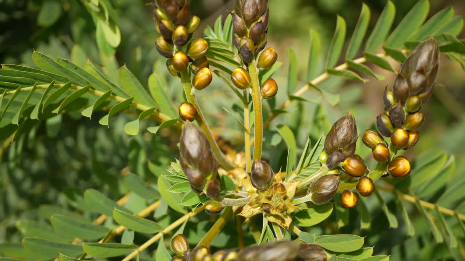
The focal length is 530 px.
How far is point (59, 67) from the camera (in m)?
0.440
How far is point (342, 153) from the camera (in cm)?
38.0
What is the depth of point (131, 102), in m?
0.457
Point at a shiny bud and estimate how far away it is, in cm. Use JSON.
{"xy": [261, 174], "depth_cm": 37.7}
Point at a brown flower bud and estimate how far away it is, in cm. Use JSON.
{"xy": [324, 189], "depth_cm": 37.2}
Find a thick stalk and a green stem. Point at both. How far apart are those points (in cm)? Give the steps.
Thick stalk: pixel (256, 111), depth ≈ 40.6 cm
Green stem: pixel (204, 123), depth ≈ 42.3 cm
Gap in the image plane ≈ 4.2 cm
Depth gap = 42.3 - 40.6 = 1.7 cm
Total distance = sqrt(gap in the image plane^2 + depth gap^2) = sqrt(4.2^2 + 1.7^2) = 4.5 cm
